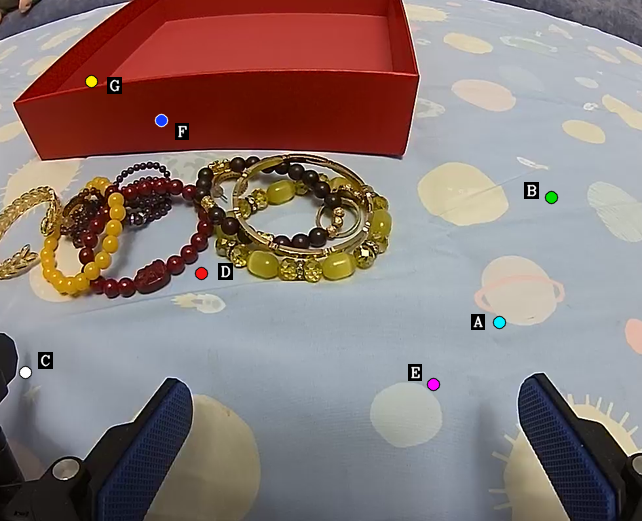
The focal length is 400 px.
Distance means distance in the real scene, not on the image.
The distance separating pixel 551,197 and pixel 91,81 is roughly 33.4 centimetres.
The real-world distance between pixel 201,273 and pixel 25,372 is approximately 9.3 centimetres.
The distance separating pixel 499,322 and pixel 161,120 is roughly 19.4 centimetres.
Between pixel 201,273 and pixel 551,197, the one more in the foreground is pixel 201,273.
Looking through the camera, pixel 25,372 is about 13.6 centimetres away.
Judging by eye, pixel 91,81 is 26.3 centimetres from the camera.
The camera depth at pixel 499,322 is 14.9 centimetres.
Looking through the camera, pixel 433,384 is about 13.5 centimetres away.
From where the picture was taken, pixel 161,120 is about 19.9 centimetres away.
